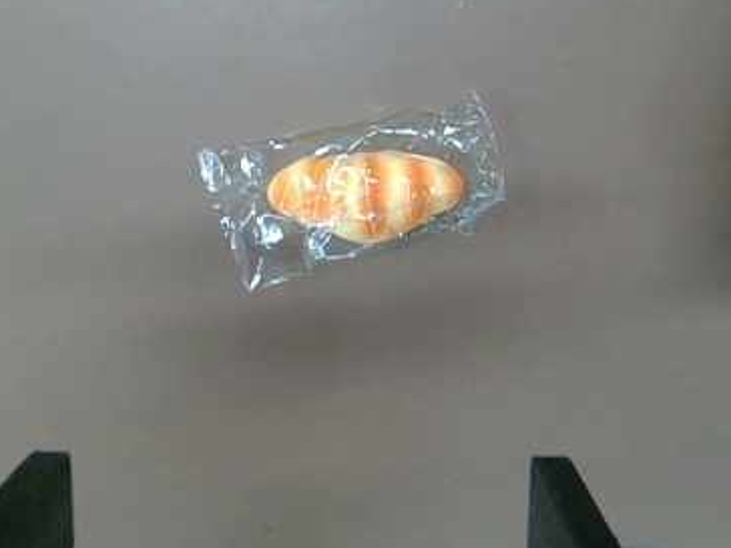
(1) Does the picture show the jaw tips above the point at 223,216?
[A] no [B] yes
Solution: [A]
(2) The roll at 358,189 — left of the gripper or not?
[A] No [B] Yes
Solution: [A]
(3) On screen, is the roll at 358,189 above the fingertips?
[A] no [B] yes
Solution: [B]
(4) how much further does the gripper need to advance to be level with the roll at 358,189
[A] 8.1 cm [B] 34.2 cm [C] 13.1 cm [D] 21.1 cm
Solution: [B]
